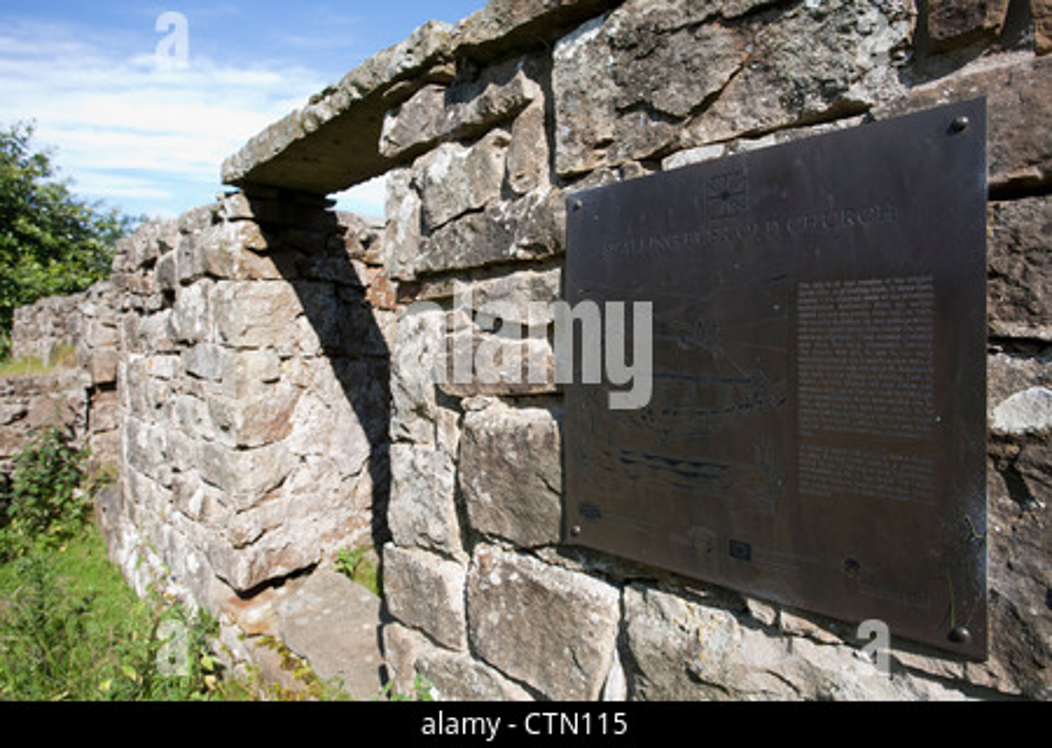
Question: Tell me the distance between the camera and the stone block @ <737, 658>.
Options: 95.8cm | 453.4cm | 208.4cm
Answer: 95.8cm

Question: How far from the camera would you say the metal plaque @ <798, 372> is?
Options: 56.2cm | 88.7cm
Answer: 88.7cm

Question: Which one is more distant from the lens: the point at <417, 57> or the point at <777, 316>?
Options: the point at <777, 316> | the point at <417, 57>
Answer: the point at <417, 57>

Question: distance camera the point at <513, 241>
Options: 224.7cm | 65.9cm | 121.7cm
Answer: 121.7cm

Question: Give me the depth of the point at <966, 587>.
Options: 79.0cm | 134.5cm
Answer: 79.0cm

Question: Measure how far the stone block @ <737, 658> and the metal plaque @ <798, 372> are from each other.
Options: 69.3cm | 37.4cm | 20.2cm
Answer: 37.4cm

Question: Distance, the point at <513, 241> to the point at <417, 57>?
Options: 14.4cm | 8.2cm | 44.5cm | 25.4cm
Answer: 44.5cm

